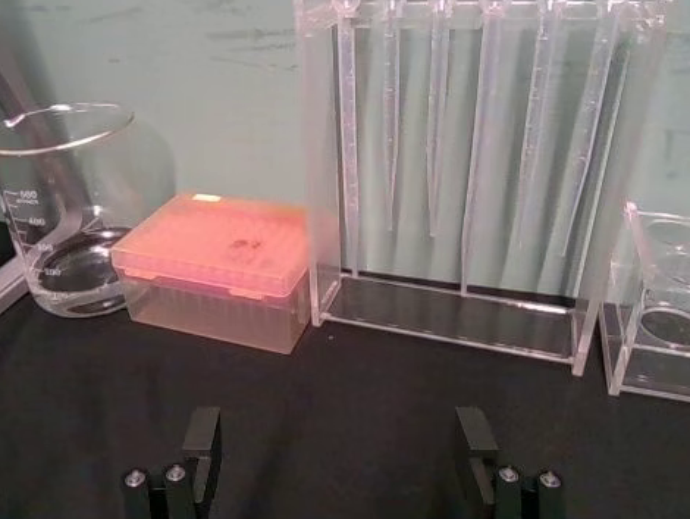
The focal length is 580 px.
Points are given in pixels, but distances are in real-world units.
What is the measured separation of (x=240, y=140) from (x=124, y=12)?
110 mm

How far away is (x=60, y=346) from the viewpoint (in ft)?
1.131

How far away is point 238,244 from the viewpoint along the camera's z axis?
0.341 m

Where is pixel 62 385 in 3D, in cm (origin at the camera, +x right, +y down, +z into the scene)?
(-15.8, 7.1, 31.5)

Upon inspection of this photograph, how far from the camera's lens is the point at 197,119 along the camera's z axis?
385 millimetres

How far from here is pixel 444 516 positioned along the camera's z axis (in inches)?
9.82

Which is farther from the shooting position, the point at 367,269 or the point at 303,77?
the point at 367,269

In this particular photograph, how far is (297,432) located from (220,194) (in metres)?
0.193

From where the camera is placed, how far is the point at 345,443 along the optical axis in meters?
0.282

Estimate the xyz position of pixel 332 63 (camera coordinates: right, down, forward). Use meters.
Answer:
(-0.007, -0.112, 0.328)

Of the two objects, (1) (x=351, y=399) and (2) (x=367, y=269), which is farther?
(2) (x=367, y=269)

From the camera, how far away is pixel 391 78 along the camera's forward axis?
0.330 meters

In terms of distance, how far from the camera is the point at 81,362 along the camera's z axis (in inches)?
13.06

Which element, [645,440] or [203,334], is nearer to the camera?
[645,440]

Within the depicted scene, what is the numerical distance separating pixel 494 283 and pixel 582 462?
0.137 m

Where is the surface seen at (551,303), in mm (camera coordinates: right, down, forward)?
(129, 27, 371)

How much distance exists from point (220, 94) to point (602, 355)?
0.278 m

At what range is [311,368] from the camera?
12.86 inches

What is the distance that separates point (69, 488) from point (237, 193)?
218 mm

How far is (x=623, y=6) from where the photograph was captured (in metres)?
0.255

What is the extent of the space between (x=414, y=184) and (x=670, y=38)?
15.2cm
